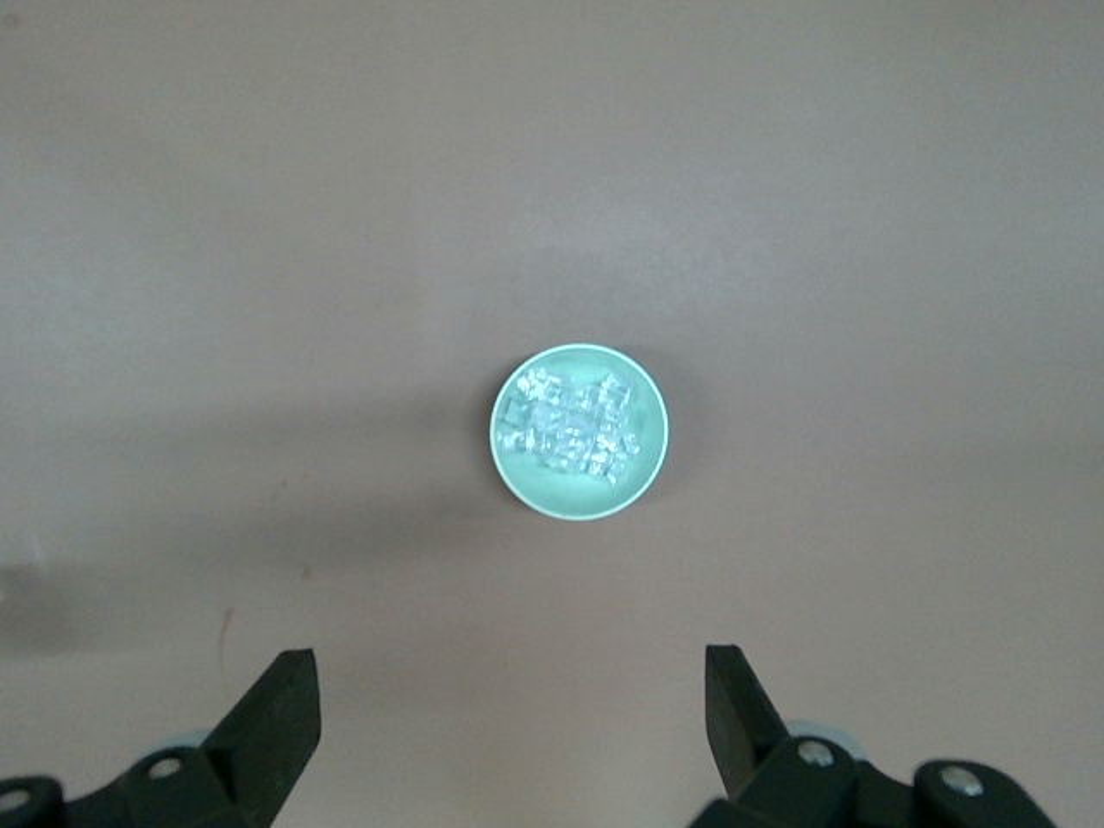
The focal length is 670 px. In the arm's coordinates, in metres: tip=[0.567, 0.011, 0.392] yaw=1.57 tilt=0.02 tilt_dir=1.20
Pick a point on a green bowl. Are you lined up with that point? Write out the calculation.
Green bowl: pixel (561, 495)
Where the gripper would land: (530, 435)
Gap right in the picture ≈ 0.024 m
Gap up in the picture ≈ -0.049 m
Picture right, in the arm's axes = (cos(yaw), sin(yaw)) = (cos(1.57), sin(1.57)) = (0.001, 1.000)
Picture up, in the arm's axes = (-sin(yaw), cos(yaw)) = (-1.000, 0.001)
Move = gap right × picture right + gap up × picture up = 0.024 × (0.001, 1.000) + (-0.049) × (-1.000, 0.001) = (0.049, 0.024) m
Goal = tip + move = (0.567, 0.011) + (0.049, 0.024) = (0.616, 0.035) m
Distance to move = √(0.049² + 0.024²) = 0.055 m
Lined up (within 0.02 m)? 0.055 ≥ 0.02, so no
